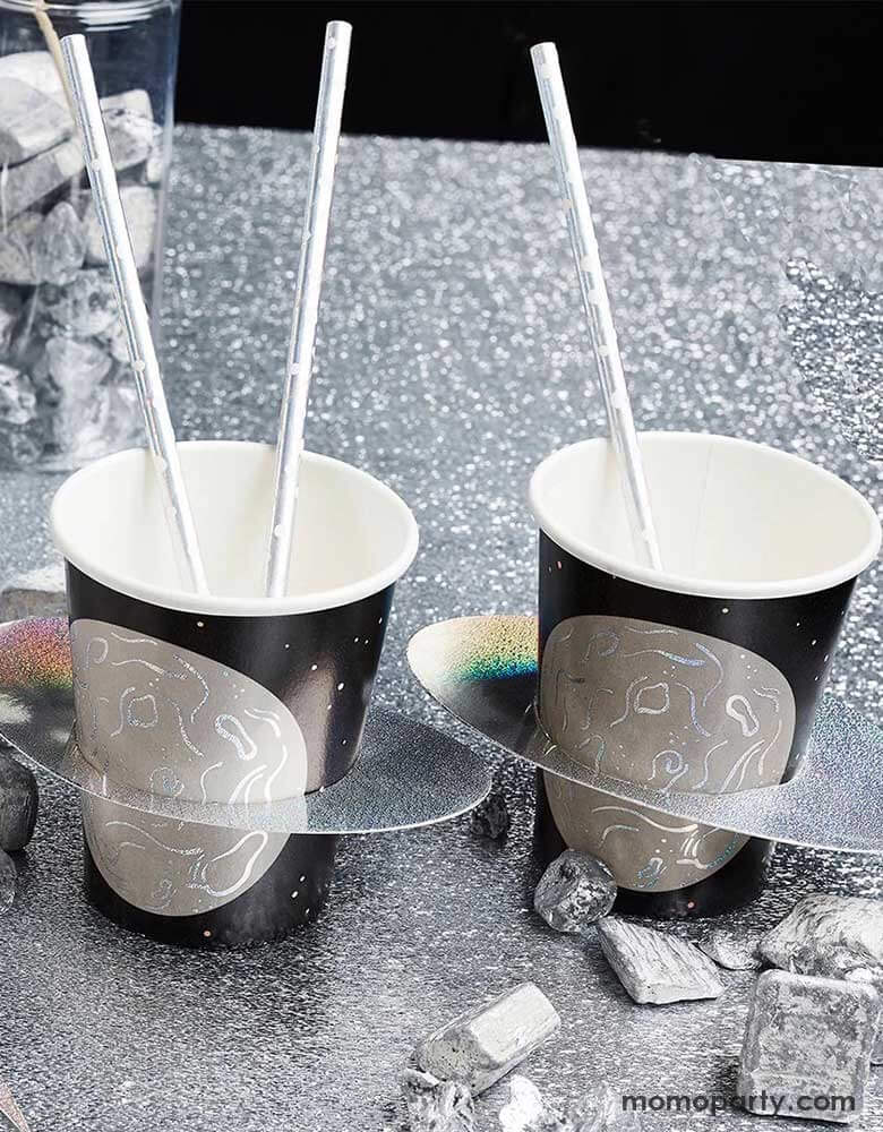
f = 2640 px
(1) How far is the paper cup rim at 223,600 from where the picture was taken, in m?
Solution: Depth: 0.571 m.
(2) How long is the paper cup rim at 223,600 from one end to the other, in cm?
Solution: Around 7.9 cm long.
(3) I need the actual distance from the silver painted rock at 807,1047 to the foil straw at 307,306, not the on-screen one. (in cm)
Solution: Approximately 19.9 cm.
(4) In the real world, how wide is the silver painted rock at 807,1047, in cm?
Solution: My estimate is 2.8 cm.
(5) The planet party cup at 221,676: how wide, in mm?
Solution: 67 mm wide.
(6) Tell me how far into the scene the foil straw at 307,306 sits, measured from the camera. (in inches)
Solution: The foil straw at 307,306 sits about 23.6 in away.
